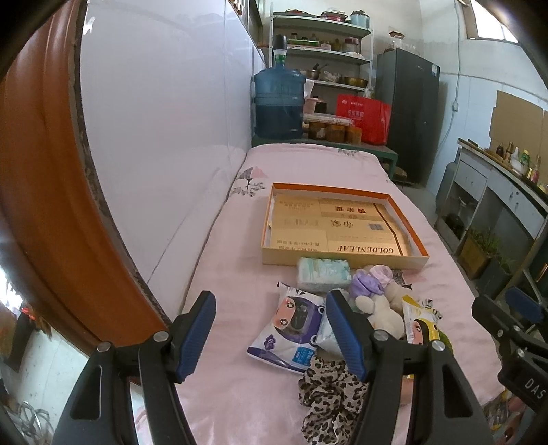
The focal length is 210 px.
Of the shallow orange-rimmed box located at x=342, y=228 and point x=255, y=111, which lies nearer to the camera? The shallow orange-rimmed box located at x=342, y=228
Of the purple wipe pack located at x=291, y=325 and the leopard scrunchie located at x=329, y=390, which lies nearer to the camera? The leopard scrunchie
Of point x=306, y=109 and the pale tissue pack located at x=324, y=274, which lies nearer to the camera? The pale tissue pack located at x=324, y=274
